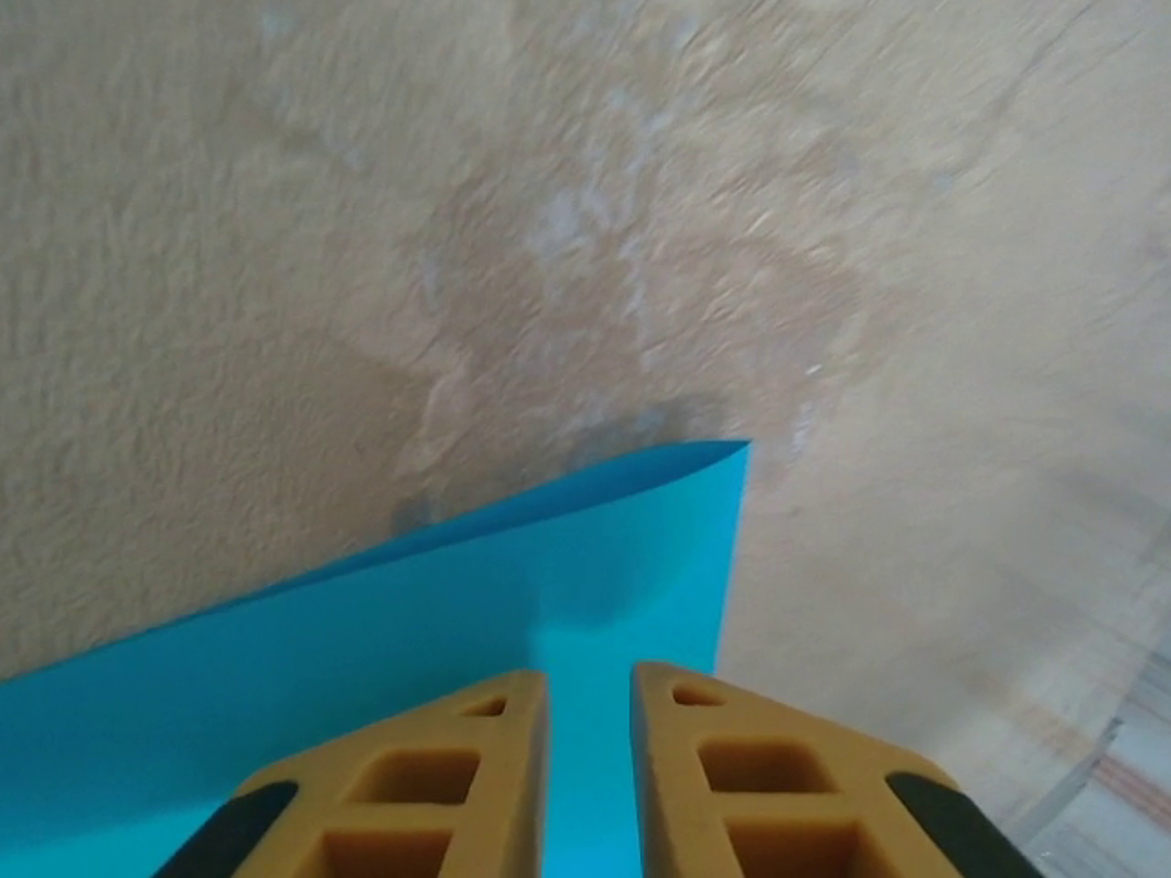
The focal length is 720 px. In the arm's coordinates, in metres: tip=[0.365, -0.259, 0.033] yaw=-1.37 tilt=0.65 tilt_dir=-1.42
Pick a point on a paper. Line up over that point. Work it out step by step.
Paper: at (591, 575)
Spot straight below the gripper: (531, 640)
Gap right in the image ~ 0.011 m
Gap up in the image ~ 0.007 m
Image right, in the arm's axes = (cos(yaw), sin(yaw)) = (cos(-1.37), sin(-1.37)) = (0.199, -0.980)
Image up, in the arm's axes = (-sin(yaw), cos(yaw)) = (0.980, 0.199)
Move = gap right * image right + gap up * image up = 0.011 * (0.199, -0.980) + 0.007 * (0.980, 0.199) = (0.009, -0.009) m
New position = tip + move = (0.365, -0.259) + (0.009, -0.009) = (0.374, -0.268) m
Length of the move = sqrt(0.009**2 + (-0.009)**2) = 0.013 m
Lined up before the move (within 0.02 m)? 0.013 < 0.02, so yes
